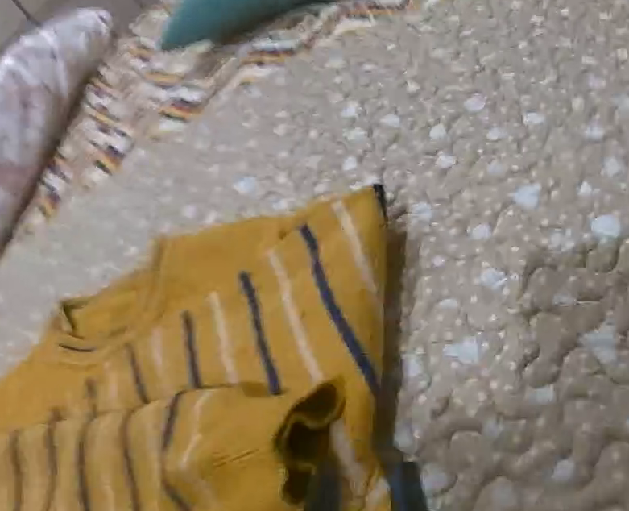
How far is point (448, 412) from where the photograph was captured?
0.193 metres

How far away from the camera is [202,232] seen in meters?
0.326

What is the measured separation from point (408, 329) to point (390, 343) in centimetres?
1.1

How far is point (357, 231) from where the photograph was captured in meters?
0.252

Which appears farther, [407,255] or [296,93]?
[296,93]

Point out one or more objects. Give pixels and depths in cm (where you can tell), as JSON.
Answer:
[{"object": "sleeve cuff", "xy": [308, 437], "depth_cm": 18.7}, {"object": "sweater", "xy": [175, 437]}]

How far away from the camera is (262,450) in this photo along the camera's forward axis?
178 millimetres

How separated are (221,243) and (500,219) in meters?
0.167

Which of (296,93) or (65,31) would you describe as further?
(65,31)

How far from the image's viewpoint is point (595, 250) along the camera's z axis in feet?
0.672

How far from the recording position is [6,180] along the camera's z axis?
70.3 centimetres

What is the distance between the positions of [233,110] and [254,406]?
36.7cm

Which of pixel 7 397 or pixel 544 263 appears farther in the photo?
pixel 7 397

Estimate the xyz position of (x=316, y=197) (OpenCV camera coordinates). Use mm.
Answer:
(1, -38, 324)

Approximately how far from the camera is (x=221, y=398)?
20.1 cm

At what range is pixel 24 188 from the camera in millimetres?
732

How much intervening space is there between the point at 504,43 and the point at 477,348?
0.878ft

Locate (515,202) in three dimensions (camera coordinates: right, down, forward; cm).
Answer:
(10.4, -3.1, 24.5)
